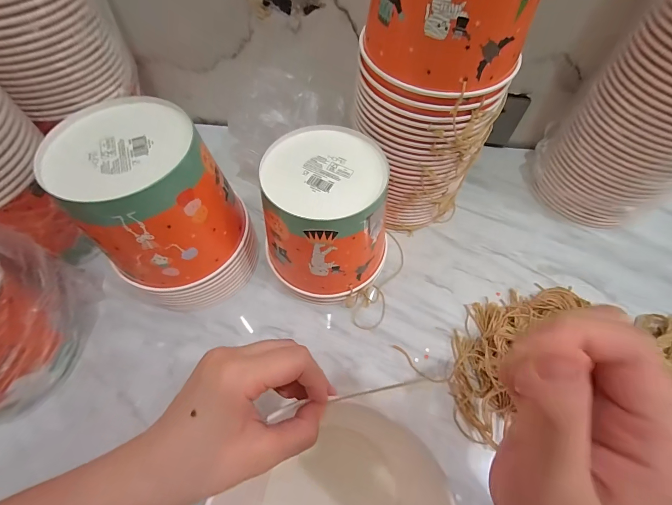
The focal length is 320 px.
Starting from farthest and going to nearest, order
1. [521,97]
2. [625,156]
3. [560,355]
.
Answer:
1. [521,97]
2. [625,156]
3. [560,355]

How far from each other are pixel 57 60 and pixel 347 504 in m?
0.57

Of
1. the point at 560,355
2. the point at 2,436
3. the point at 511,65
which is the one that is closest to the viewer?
the point at 560,355

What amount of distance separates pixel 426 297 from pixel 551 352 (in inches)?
12.26

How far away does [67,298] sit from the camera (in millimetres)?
377

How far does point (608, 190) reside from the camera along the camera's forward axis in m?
0.43

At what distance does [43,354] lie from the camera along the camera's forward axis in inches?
13.02

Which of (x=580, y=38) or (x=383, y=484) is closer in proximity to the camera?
(x=383, y=484)

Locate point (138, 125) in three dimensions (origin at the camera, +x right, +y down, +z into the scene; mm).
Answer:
(-185, -119, 298)

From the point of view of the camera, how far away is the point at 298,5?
0.42m

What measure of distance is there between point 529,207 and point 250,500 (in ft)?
1.78

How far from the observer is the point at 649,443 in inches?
4.62

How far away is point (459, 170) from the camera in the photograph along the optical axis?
393 mm

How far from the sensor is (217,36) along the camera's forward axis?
24.72 inches

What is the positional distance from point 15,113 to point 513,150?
2.258ft

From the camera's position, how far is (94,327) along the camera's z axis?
39.6 cm

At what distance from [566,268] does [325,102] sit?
0.42 metres

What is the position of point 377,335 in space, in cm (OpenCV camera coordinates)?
(5.2, 10.4, 39.9)

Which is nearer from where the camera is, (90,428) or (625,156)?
(90,428)

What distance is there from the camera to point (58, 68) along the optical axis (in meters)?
0.36

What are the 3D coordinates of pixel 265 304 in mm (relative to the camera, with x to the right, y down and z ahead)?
(-92, 67, 414)

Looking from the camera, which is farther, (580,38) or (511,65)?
(580,38)

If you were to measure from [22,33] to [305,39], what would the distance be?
0.32 metres
